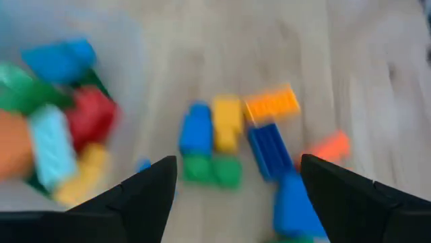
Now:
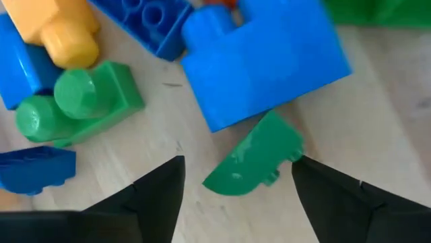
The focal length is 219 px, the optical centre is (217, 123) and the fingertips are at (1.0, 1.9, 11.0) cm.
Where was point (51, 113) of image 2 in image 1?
[207, 170]
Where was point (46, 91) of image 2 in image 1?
[208, 156]
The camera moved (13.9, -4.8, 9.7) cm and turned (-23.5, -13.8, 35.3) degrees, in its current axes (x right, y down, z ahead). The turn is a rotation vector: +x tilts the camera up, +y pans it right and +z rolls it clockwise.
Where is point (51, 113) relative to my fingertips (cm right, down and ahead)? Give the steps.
Same point in image 1: (207, 170)
Lens distortion: small
Corrected for the turn = (207, 170) rotated by (23.5, 13.8, -35.3) degrees = (260, 65)
Disparity in x = 260 - 51 = 209 px
Pixels from centre = 260 - 217 = 43 px
Depth = (focal length * move right - pixels from centre * move ahead) / disparity = (219 * 13.9 - 43 * 9.7) / 209 = (3044.1 - 417.1) / 209 = 2627 / 209 = 12.6 cm
Right of the camera = (x - centre x) * depth / focal length = (51 - 217) * 12.6 / 219 = -9.6 cm
Down from the camera = (y - centre y) * depth / focal length = (113 - 123) * 12.6 / 219 = -0.6 cm
Offset = (right, down, depth) - fingertips = (-9.6, -0.6, 12.6) - (1.0, 1.9, 11.0) = (-10.6, -2.5, 1.6) cm
If I closed now, would that point be between the fingertips? no
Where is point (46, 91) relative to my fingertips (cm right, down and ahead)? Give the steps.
Same point in image 1: (208, 156)
Lens distortion: small
Corrected for the turn = (208, 156) rotated by (23.5, 13.8, -35.3) degrees = (253, 52)
Disparity in x = 253 - 46 = 207 px
Pixels from centre = 253 - 217 = 36 px
Depth = (focal length * move right - pixels from centre * move ahead) / disparity = (219 * 13.9 - 36 * 9.7) / 207 = (3044.1 - 349.2) / 207 = 2694.9 / 207 = 13.0 cm
Right of the camera ~ -10.3 cm
Down from the camera ~ -2.0 cm
Offset = (right, down, depth) - fingertips = (-10.3, -2.0, 13.0) - (1.0, 1.9, 11.0) = (-11.3, -3.9, 2.0) cm
If I closed now, would that point be between the fingertips? no
